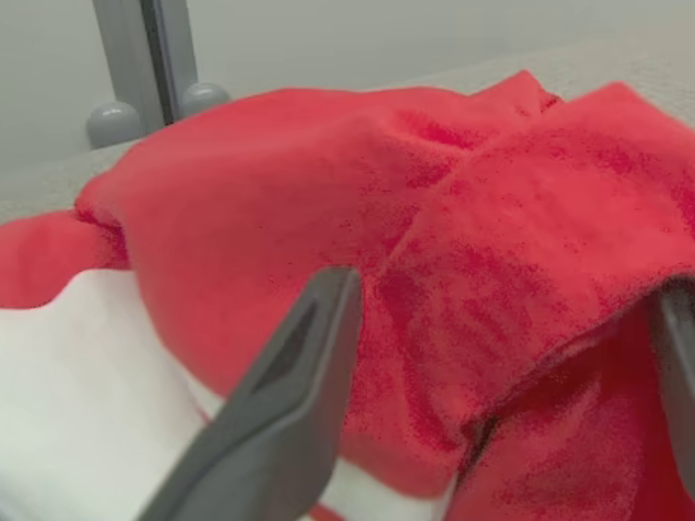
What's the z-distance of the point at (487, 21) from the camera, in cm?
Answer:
~69.3 cm
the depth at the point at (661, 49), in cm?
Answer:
~37.6 cm
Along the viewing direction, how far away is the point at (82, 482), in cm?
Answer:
~15.0 cm
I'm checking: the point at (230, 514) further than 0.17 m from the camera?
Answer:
nope
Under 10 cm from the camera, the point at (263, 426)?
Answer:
yep
